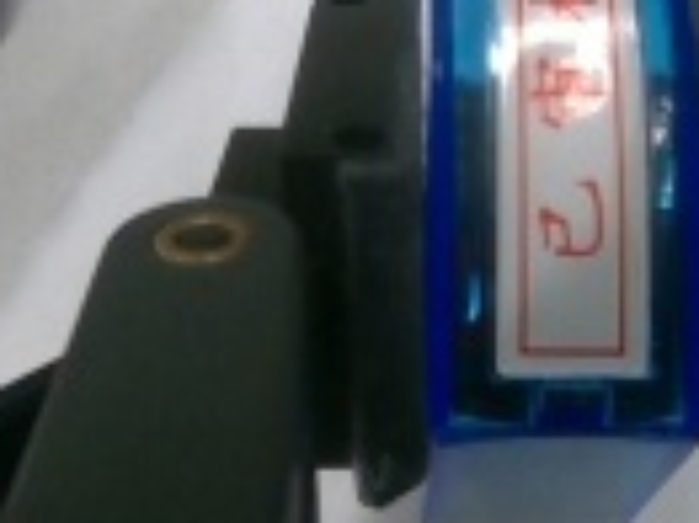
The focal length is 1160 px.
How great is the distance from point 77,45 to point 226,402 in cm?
11.0

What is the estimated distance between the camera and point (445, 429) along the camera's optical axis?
0.094m

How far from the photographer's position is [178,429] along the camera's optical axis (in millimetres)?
63

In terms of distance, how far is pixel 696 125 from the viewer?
0.299 ft

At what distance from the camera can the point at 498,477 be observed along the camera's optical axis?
0.102m

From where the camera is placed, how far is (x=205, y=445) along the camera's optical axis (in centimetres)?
6.2

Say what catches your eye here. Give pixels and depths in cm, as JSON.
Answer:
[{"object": "blue stamp", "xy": [568, 205], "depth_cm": 9.0}]

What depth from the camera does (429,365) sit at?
0.301 feet

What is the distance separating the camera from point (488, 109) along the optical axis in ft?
0.300

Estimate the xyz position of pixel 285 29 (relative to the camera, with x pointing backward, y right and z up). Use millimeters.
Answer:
(-166, -9, 33)

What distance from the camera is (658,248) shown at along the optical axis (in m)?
0.090

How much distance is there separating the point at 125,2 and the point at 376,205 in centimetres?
9.5

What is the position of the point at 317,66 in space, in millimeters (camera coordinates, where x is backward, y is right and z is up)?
(-96, -2, 16)
